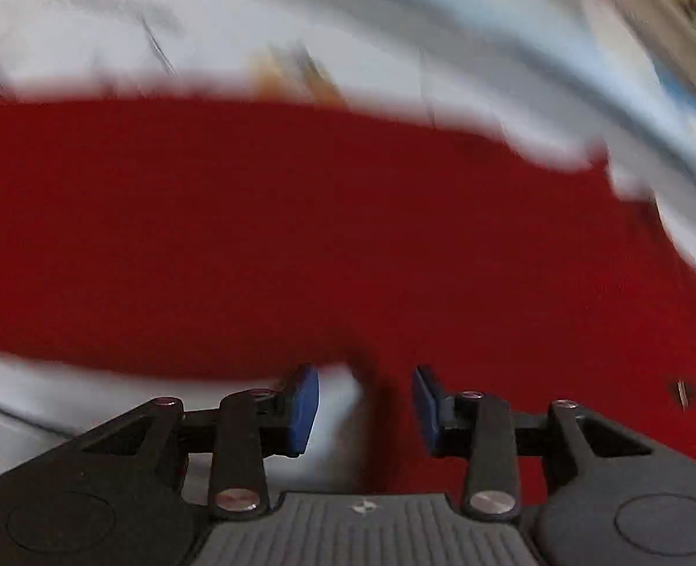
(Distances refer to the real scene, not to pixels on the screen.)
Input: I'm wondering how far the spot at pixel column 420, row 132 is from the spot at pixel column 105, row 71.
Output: 20.9 centimeters
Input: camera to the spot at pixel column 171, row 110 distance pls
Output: 21.6 centimeters
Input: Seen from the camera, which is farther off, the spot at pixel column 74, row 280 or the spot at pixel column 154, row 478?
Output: the spot at pixel column 74, row 280
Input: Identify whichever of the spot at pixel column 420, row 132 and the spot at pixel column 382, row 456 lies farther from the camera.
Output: the spot at pixel column 420, row 132
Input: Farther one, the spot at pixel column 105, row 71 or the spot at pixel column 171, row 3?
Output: the spot at pixel column 171, row 3
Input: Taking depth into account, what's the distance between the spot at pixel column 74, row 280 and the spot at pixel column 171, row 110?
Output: 10.9 centimeters
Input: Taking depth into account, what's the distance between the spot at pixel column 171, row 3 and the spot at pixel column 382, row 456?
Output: 31.9 centimeters
